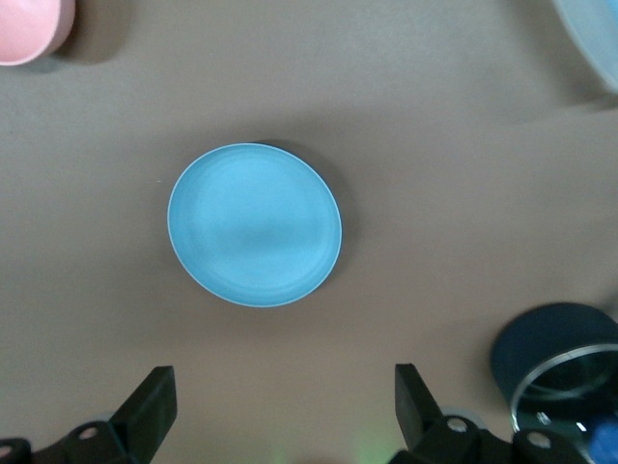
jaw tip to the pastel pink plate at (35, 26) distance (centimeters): 43.5
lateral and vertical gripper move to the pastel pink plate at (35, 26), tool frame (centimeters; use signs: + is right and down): (-26.6, -24.3)
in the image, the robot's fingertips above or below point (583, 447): above
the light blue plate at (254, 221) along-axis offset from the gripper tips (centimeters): 28.7
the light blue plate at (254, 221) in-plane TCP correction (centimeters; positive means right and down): (-5.4, -4.1)
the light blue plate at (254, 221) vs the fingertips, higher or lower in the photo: higher
